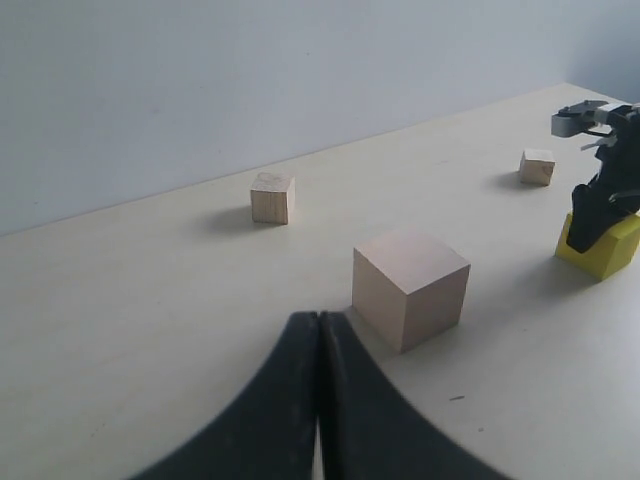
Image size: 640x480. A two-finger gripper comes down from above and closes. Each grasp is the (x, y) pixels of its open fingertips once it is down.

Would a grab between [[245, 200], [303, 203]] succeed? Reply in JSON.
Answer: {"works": true}

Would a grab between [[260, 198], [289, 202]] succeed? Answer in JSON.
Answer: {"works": false, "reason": "too_narrow"}

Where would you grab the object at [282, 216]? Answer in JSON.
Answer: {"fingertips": [[248, 199], [300, 203]]}

